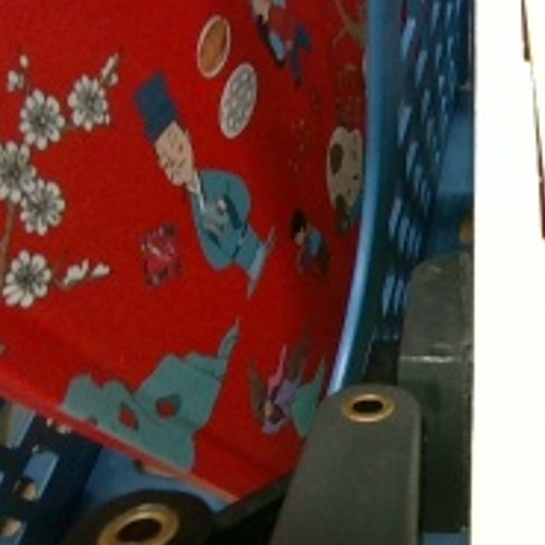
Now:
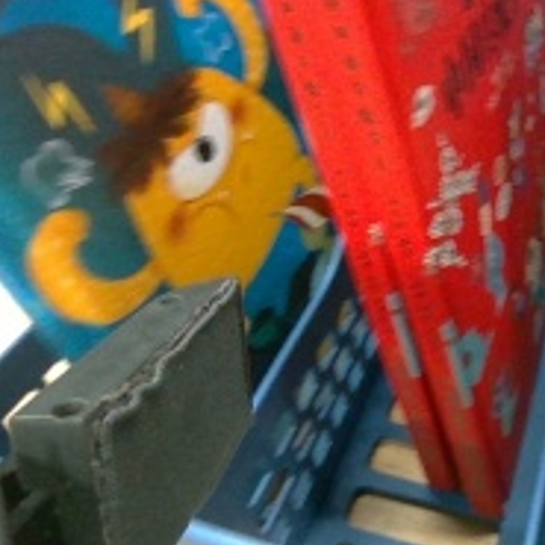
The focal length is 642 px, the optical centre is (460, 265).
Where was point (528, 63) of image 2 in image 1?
out of view
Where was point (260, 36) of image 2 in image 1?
out of view
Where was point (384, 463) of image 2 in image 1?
hidden
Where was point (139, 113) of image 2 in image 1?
out of view
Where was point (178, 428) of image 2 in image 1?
on the gripper
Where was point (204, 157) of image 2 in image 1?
out of view
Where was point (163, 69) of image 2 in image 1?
out of view
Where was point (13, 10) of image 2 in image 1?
out of view
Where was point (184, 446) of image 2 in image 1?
on the gripper
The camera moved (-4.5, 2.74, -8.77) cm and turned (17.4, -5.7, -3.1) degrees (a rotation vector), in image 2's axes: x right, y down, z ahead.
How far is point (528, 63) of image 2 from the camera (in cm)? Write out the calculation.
In image 1: out of view, so can't triangulate
Depth by eye ≈ 24.9 cm
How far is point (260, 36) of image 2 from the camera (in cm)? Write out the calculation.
In image 1: out of view, so can't triangulate
Depth by eye ≈ 22.7 cm
